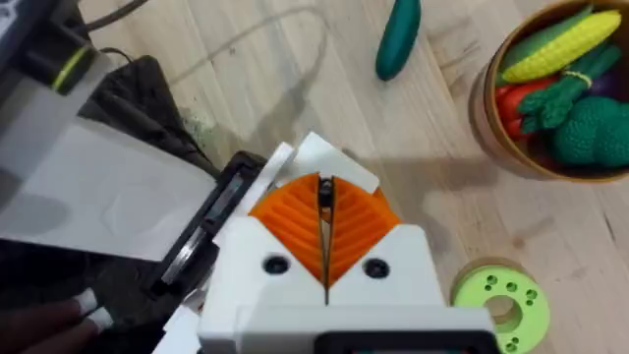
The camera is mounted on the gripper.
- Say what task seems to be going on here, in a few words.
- Probably picking up toy vegetables with a gripper.
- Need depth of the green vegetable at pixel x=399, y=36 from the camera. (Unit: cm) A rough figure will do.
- Approx. 35 cm
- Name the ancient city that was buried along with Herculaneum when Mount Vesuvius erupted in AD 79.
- The city was Pompeii.
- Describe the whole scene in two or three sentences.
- A white gripper with ribbed orange fingers is held over a light wooden tabletop. A round container of toy-like vegetables, including a yellow corn cob, sits at the upper right, with a dark green vegetable lying near the top and a lime green disc with holes at the lower right. Dark and white equipment fills the left side, and part of a person's feet or hand seems to show at the lower left.
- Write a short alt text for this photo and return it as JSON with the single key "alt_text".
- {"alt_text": "Wrist-camera view of a white and orange gripper above a wooden table with a bowl of toy vegetables and a lime green ring-shaped part"}
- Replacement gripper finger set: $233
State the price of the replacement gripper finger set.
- The replacement gripper finger set costs $233.
